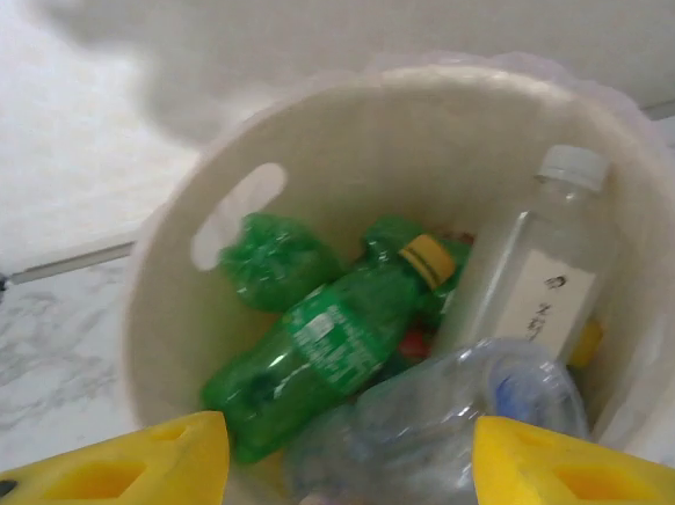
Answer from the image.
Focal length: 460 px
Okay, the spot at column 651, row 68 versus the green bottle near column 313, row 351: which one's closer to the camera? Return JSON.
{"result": "green bottle near column 313, row 351"}
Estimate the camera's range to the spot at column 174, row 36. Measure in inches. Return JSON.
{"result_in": 19}
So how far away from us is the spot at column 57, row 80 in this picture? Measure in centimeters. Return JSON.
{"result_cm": 52}
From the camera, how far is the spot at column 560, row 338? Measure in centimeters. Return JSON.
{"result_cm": 21}
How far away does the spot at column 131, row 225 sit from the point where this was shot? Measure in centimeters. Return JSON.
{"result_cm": 73}
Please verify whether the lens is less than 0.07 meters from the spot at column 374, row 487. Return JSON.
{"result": false}
